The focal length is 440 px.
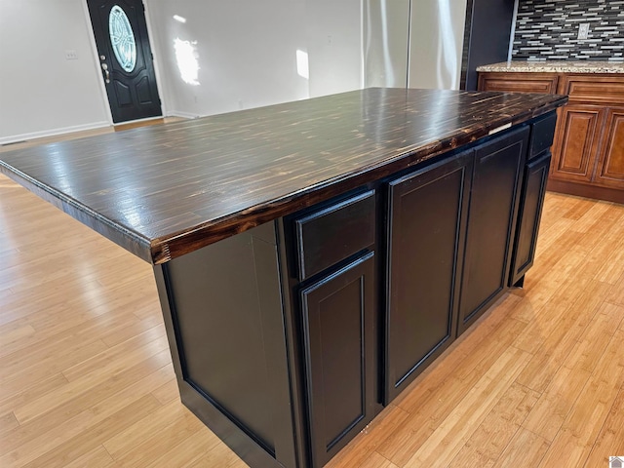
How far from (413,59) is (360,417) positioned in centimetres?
303

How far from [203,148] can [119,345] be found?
1127mm

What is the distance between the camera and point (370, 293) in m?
1.14

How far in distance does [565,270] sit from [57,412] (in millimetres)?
2402

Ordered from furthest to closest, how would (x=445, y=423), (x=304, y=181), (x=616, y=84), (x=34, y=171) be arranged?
1. (x=616, y=84)
2. (x=445, y=423)
3. (x=34, y=171)
4. (x=304, y=181)

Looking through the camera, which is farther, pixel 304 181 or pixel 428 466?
pixel 428 466

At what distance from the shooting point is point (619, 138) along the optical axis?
115 inches

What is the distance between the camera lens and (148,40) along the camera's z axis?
281 inches

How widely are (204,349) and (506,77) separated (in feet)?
10.0

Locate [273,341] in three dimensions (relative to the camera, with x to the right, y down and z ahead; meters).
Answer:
(-0.09, 0.25, 1.00)

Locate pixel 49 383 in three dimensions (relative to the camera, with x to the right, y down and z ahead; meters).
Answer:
(-1.02, 0.58, 1.70)

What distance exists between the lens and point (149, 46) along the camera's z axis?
7.18 meters

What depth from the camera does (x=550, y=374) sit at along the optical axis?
1605 millimetres

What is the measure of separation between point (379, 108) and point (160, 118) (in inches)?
261

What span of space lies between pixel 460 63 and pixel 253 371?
2.95 metres

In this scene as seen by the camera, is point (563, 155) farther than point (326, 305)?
Yes

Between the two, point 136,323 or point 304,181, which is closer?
point 304,181

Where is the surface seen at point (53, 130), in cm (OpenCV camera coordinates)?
(-379, -152, 640)

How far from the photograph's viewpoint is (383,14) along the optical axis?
351 cm

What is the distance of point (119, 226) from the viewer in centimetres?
71

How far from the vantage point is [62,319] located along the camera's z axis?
6.95 feet

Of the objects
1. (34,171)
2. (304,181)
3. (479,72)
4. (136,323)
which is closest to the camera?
(304,181)

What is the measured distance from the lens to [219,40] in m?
6.17
